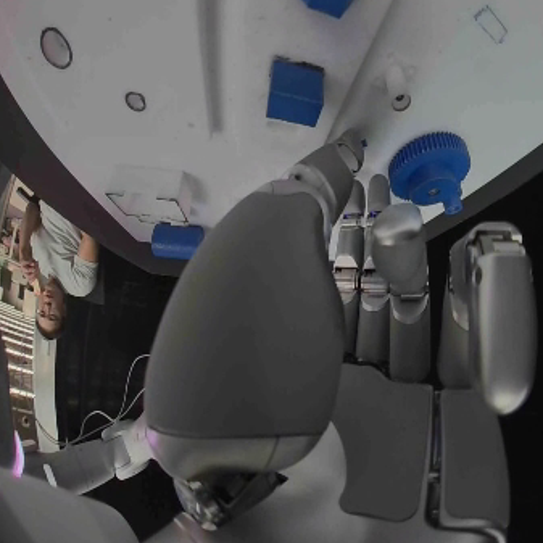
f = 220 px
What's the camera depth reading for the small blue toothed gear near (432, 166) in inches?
4.3 inches
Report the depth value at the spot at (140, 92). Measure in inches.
3.4 inches
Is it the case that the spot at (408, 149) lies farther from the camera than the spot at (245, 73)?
Yep
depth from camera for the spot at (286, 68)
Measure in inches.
2.8 inches
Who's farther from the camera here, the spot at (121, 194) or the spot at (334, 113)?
The spot at (121, 194)
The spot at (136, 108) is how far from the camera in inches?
3.8 inches
